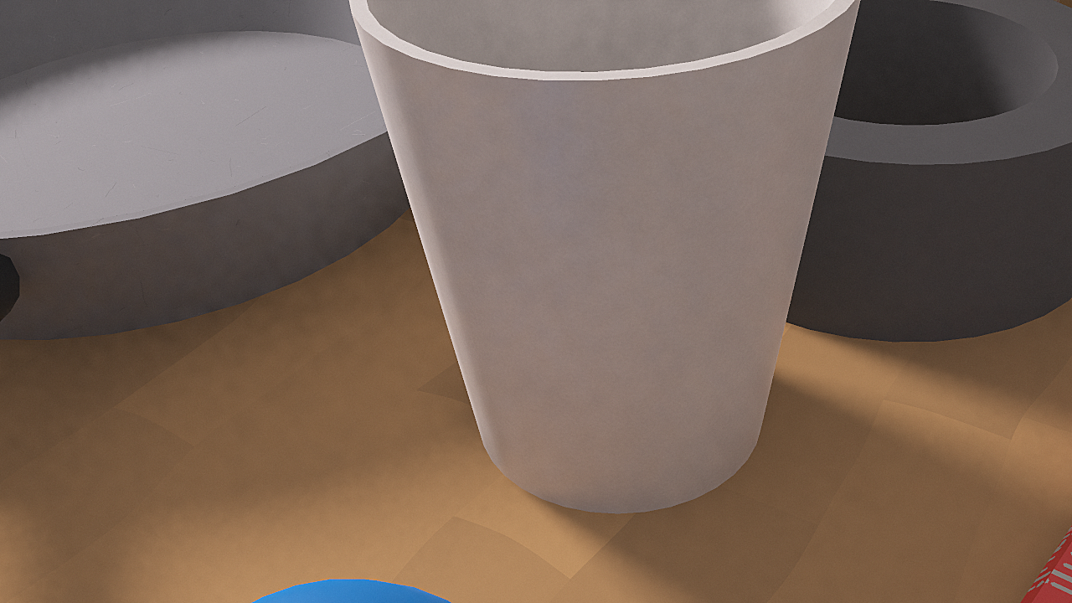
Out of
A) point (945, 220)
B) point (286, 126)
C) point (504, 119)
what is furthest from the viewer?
point (286, 126)

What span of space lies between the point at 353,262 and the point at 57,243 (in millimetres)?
84

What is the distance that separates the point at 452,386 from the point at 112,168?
15.8 cm

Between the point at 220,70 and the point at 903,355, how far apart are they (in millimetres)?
266

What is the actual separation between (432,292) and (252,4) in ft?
0.648

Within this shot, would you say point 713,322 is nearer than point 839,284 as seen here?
Yes

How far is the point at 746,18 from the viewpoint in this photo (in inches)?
9.86

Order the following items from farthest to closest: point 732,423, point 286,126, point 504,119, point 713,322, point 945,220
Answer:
point 286,126, point 945,220, point 732,423, point 713,322, point 504,119

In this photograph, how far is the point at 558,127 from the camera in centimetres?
18.8

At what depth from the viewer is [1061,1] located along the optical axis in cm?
44.8

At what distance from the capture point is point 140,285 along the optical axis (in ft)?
0.981

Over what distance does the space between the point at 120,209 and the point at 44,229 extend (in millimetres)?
90

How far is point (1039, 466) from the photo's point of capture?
255 mm

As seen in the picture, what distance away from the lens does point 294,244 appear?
12.35 inches

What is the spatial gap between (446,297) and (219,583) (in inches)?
2.88

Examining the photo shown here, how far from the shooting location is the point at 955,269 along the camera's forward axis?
279 millimetres

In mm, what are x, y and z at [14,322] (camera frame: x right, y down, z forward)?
(-130, 5, 307)

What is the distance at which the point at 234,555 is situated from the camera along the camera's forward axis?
0.250 m

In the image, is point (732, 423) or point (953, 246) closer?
point (732, 423)

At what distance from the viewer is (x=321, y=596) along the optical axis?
0.163 meters

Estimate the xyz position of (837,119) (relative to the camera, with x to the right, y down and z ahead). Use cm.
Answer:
(7.0, -4.2, 28.4)

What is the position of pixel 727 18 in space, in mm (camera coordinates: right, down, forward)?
(40, -59, 254)

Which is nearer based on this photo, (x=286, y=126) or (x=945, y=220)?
(x=945, y=220)
